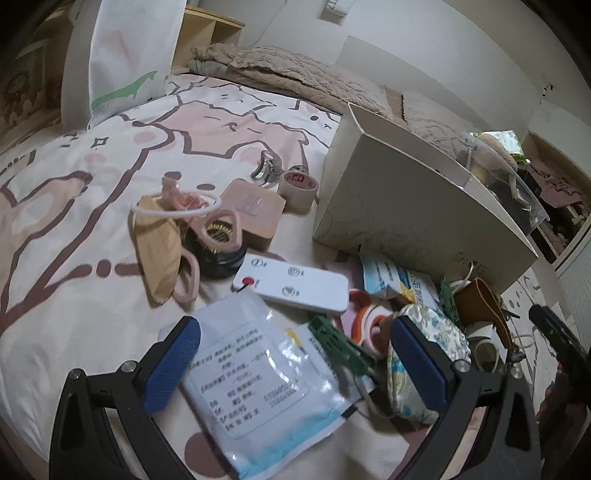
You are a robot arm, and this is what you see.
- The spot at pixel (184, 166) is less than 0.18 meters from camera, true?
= no
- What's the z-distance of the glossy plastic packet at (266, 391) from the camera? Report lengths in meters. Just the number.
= 0.093
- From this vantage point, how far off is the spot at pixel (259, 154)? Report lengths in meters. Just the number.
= 0.319
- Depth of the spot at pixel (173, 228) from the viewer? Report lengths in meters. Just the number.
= 0.146
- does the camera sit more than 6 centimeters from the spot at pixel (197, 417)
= yes
